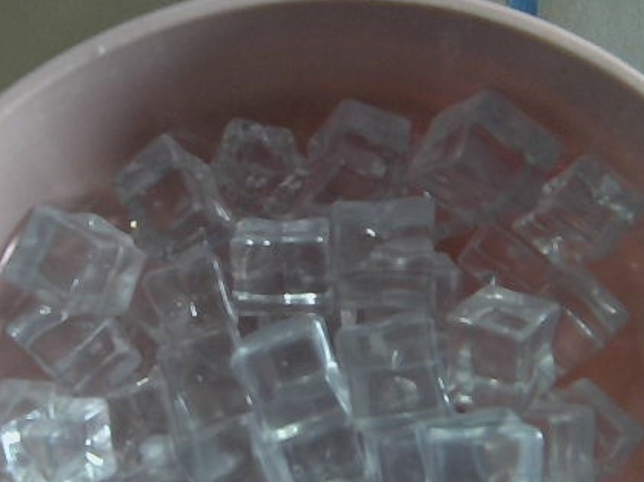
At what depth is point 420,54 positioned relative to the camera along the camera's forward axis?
14.8 centimetres

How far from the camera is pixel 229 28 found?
5.18 inches

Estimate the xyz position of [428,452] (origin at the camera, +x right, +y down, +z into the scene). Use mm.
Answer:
(23, 46, 158)

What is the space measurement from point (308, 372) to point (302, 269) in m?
0.025

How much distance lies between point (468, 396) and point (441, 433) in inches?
0.69

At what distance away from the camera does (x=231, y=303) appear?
6.73 inches

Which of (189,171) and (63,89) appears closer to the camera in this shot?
(63,89)

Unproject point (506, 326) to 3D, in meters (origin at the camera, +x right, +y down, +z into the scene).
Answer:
(0.044, 0.020, 0.173)

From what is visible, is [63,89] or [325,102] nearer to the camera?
[63,89]

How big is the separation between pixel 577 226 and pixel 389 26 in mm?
66

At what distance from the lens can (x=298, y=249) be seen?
0.173 meters

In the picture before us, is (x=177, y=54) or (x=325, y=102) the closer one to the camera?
(x=177, y=54)

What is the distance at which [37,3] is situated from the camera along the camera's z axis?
0.711ft

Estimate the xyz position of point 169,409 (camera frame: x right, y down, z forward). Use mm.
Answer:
(-37, 41, 170)

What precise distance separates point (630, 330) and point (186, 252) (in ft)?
0.376

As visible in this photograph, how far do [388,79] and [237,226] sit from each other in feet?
0.165

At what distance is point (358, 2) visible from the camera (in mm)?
130

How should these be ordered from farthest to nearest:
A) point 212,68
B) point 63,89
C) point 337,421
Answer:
point 337,421 > point 212,68 > point 63,89

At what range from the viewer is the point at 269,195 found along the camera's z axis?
0.177m

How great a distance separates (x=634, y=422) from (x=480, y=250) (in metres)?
0.064

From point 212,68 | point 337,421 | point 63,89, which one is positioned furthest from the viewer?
point 337,421

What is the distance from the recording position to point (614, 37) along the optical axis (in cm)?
23.8

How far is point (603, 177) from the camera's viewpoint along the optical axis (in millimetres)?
161
